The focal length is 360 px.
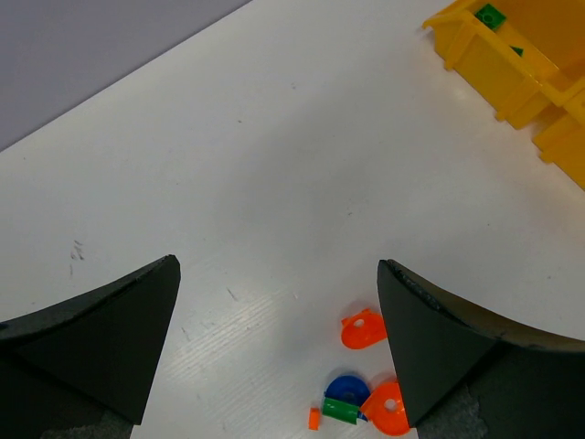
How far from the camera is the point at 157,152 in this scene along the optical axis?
436 mm

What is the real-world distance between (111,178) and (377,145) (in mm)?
322

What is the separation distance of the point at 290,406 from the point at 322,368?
0.050m

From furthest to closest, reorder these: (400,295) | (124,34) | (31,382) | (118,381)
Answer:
(124,34)
(400,295)
(118,381)
(31,382)

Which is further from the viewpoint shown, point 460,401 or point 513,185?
point 513,185

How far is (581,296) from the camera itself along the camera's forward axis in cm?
37.5

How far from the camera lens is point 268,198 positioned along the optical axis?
16.37 inches

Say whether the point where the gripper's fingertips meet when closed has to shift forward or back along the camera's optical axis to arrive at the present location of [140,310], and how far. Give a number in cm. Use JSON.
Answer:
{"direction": "back", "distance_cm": 3.7}

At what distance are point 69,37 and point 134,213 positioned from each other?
0.660ft

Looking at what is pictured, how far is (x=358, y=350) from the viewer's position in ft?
1.221

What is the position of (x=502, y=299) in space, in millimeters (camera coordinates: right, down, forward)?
(225, 83, 378)

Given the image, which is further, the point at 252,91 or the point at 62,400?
the point at 252,91

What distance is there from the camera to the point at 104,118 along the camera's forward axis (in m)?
0.450

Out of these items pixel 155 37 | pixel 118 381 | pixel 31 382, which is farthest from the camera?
pixel 155 37

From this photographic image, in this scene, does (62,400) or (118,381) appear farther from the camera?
(118,381)

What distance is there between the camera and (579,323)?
369mm

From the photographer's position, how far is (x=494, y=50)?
37.1cm

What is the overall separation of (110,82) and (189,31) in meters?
0.123

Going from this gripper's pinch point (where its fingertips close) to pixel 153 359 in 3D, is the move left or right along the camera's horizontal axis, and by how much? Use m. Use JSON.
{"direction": "left", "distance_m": 0.042}

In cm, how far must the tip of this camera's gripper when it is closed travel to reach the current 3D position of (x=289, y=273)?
24.8

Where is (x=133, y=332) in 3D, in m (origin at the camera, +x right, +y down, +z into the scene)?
(-0.048, 0.034, 0.108)

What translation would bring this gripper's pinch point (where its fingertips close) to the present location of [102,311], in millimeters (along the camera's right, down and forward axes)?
(-42, 5, -59)

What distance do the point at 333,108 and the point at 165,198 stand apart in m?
0.229

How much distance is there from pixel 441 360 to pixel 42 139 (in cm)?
52.1

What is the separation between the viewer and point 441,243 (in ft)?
1.296

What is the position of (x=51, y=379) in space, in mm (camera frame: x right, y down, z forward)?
(-49, 32, 72)

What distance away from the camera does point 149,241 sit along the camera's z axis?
409 mm
